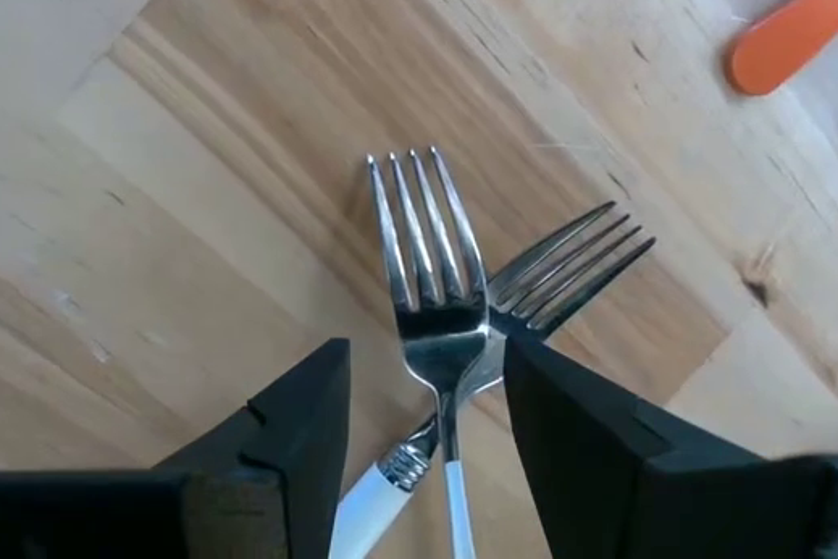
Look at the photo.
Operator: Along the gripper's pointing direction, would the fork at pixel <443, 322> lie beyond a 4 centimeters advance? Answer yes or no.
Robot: No.
